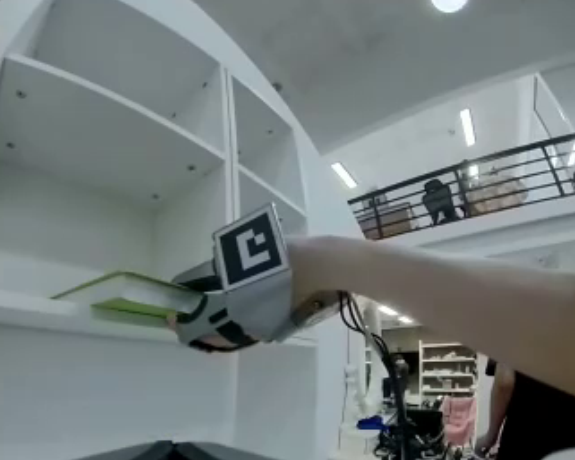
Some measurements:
**How far does the camera sit from the point at (223, 169)?**
~19.9 inches

**What's the length of the vector from the point at (386, 222) to the point at (230, 255)?**
~173.9 inches

**How far is the point at (251, 221) from where the picture was taken?**
~8.1 inches

**Is the point at (230, 255) less than 19 inches away from where the picture was taken? Reply YES or NO.**
YES

